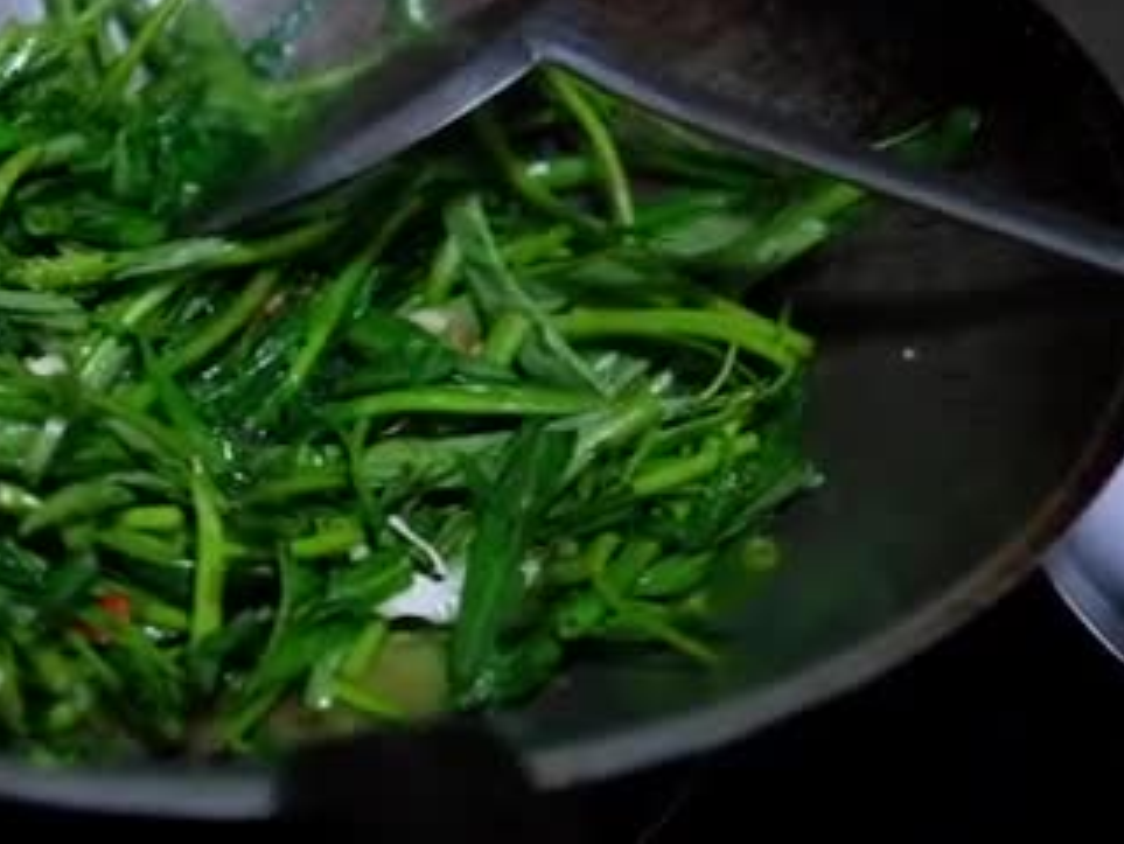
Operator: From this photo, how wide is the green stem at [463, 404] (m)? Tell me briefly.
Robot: 0.006 meters
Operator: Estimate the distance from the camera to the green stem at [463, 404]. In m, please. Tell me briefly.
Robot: 0.776 meters from the camera.
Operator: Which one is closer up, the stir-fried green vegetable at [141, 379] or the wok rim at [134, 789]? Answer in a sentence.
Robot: Pretty sure it's the wok rim.
